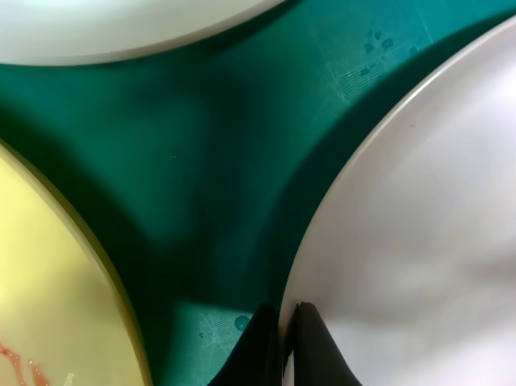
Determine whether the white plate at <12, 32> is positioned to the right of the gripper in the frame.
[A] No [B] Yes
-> A
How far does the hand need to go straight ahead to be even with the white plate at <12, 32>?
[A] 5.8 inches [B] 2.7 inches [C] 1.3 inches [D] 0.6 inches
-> D
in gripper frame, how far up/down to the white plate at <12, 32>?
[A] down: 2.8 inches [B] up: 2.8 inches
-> B
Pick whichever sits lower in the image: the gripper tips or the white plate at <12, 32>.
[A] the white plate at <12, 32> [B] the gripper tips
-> B
